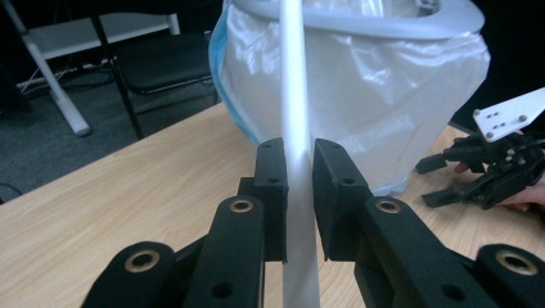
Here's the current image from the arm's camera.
depth order the surface at column 36, row 141 vs the surface at column 527, row 114 - farther: the surface at column 36, row 141
the surface at column 289, row 90 camera distance: 11.6 centimeters
distance between the surface at column 36, row 141 and the stick located at column 294, row 116: 168.7 centimeters
the stick located at column 294, row 116 vs the surface at column 41, row 235 farther: the surface at column 41, row 235
d(the surface at column 41, row 235, the surface at column 80, row 22): 157.6 centimeters
camera range to the surface at column 194, row 157: 43.9 centimeters
measured depth of the surface at column 48, row 236: 33.4 centimeters
